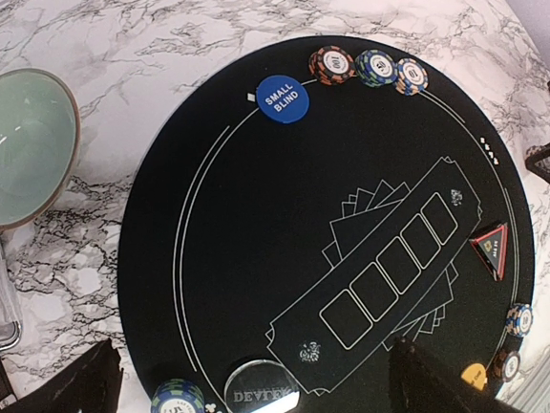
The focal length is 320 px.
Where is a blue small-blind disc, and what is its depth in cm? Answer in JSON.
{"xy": [282, 98], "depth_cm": 28.2}
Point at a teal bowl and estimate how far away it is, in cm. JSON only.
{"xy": [6, 149], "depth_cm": 20.6}
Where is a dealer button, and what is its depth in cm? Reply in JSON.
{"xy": [261, 393], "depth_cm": 22.3}
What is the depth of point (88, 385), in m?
0.072
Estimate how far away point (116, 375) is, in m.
0.090
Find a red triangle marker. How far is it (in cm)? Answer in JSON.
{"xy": [491, 249], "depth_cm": 28.8}
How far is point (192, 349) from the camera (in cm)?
22.9
